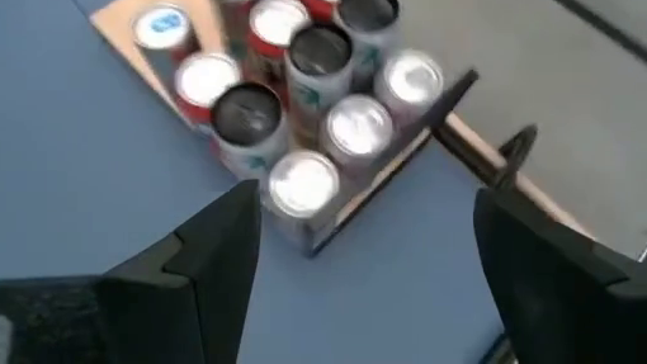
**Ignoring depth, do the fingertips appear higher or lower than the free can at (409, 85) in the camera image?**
lower

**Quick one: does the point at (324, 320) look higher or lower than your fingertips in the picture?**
lower

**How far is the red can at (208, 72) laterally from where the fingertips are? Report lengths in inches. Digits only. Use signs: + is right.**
-4.8

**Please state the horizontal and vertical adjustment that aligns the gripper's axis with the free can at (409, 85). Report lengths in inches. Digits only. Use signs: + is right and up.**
[2.2, -1.2]

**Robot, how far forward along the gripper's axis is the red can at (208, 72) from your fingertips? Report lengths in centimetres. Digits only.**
26.8

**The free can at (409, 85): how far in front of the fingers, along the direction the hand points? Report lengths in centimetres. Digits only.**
27.0

